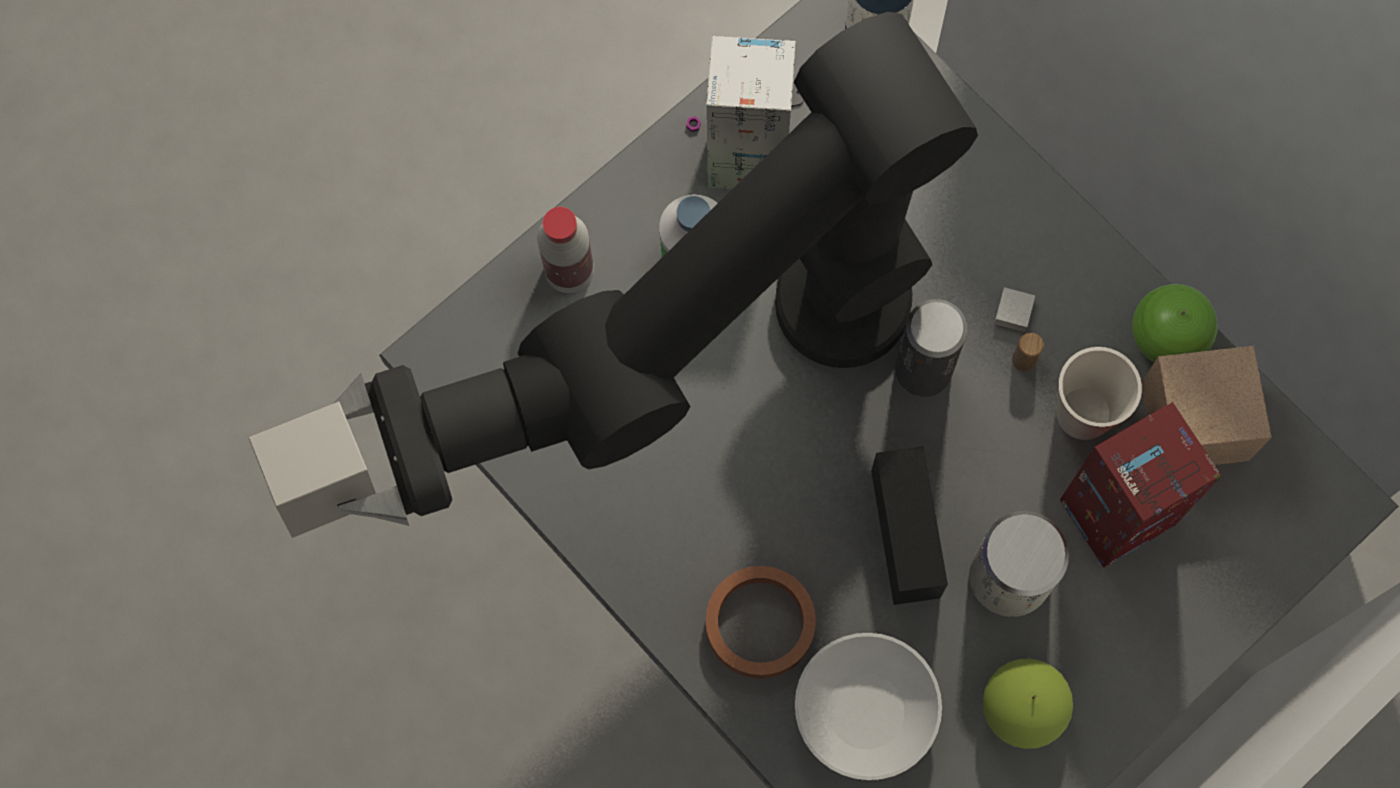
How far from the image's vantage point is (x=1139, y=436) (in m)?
1.799

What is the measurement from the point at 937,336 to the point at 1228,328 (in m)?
0.780

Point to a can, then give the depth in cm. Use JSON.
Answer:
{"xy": [930, 347], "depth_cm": 188.4}

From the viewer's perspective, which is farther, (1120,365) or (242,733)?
(242,733)

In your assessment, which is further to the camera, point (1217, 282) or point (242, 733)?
point (242, 733)

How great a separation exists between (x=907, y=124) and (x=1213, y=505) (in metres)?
0.610

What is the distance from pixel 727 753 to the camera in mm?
2695

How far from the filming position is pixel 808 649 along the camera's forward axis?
6.380ft

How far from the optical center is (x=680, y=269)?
1629 millimetres

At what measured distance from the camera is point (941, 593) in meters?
1.935

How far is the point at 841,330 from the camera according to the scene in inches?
78.41

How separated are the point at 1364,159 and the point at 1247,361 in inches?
9.90

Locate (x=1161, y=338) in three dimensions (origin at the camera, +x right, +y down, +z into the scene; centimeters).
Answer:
(41.4, -5.0, 196.1)

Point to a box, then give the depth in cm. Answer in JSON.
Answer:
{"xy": [1139, 484], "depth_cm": 178.8}

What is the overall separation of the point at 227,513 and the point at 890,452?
1.156 metres

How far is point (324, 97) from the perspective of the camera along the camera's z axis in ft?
9.640

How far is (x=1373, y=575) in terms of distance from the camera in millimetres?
2747

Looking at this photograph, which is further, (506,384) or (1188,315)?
(1188,315)

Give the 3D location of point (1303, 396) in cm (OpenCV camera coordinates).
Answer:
(69.5, 0.3, 251.3)
